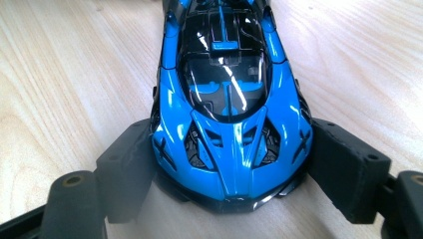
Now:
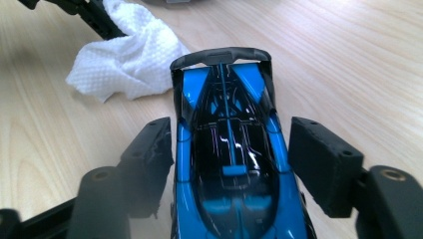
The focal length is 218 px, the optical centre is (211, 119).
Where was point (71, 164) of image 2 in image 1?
[46, 74]
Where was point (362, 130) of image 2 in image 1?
[361, 53]
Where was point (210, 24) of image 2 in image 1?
out of view
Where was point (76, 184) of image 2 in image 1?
[50, 92]
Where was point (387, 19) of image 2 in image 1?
out of view
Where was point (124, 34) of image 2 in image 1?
out of view
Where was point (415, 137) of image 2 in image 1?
[415, 60]
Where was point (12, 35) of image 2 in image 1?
out of view
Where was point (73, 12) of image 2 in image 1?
out of view
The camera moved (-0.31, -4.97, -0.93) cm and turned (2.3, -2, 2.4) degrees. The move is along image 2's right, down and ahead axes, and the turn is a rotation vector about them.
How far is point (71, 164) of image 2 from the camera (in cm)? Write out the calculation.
In image 1: (46, 74)
Lens distortion: small
With the camera's turn undone = (46, 74) rotated by (-2.3, 2, -2.4) degrees = (57, 91)
Shift in y = 91 − 164 = -73 px
Pixels from centre = 91 − 119 = -28 px
Depth = (focal length × move down − pixels from centre × move ahead) / shift = (218 × (-4.97) − (-28) × (-0.93)) / (-73) = (-1083.46 − 26.04) / (-73) = -1109.5 / (-73) = 15.2 cm
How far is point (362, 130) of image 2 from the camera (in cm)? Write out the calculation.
In image 1: (361, 53)
Lens distortion: small
With the camera's turn undone = (361, 53) rotated by (-2.3, 2, -2.4) degrees = (368, 55)
Shift in y = 55 − 130 = -75 px
Pixels from centre = 55 − 119 = -64 px
Depth = (focal length × move down − pixels from centre × move ahead) / shift = (218 × (-4.97) − (-64) × (-0.93)) / (-75) = (-1083.46 − 59.52) / (-75) = -1142.98 / (-75) = 15.2 cm
